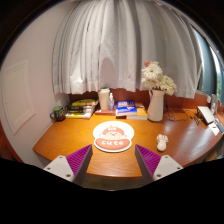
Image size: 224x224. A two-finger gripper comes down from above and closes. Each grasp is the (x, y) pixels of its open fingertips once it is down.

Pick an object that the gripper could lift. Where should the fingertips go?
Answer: [[153, 140], [166, 146]]

